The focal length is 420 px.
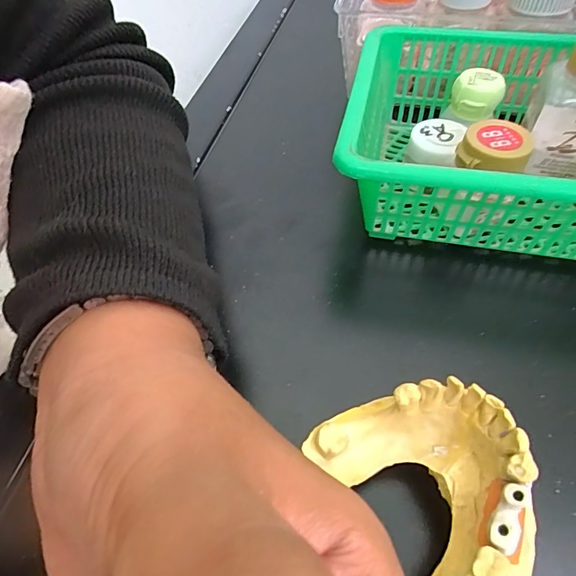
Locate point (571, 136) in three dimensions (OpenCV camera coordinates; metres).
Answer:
(0.140, -0.075, 0.208)

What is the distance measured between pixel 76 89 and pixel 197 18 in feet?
1.74

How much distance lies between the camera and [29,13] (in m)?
0.18

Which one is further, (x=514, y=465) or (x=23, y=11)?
(x=23, y=11)

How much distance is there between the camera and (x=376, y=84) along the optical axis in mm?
248

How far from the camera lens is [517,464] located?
0.385 feet

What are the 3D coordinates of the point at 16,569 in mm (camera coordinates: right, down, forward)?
(-91, 94, 142)

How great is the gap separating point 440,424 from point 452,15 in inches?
8.88

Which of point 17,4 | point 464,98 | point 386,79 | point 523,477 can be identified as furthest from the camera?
point 386,79

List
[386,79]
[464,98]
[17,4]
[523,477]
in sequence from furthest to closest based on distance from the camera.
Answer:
1. [386,79]
2. [464,98]
3. [17,4]
4. [523,477]

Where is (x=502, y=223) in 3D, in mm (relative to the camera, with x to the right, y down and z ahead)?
(96, -29, 189)

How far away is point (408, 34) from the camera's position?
0.24 m

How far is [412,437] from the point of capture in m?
0.15

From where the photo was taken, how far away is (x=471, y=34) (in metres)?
0.23

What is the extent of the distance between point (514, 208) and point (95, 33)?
20.5 cm

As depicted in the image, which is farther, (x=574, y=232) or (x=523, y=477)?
(x=574, y=232)

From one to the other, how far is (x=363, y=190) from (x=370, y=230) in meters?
0.03

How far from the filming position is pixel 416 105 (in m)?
0.27

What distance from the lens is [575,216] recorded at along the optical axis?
175 millimetres

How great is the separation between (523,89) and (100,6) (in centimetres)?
23.2

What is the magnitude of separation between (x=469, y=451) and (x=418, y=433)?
1.7cm

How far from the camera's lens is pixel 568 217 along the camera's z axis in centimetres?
17.6

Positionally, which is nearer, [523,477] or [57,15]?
[523,477]
